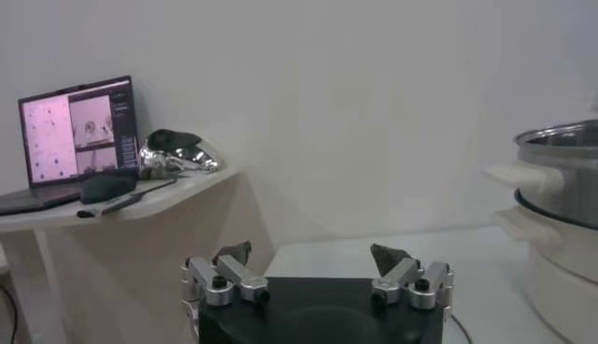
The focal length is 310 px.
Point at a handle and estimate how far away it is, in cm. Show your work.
Position in the image: (519, 175)
Opposite edges: (487, 169), (563, 184)
Span in the image = sqrt((563 - 487)^2 + (184 - 169)^2) = 77 px
True span ≈ 7.9 cm
Depth = focal length * true span / span in the image = 310 * 7.9 / 77 = 31.8 cm
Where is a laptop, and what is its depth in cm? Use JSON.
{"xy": [78, 120], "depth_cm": 83.4}
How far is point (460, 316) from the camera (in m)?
0.397
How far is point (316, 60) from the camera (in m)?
0.690
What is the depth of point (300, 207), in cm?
74.6
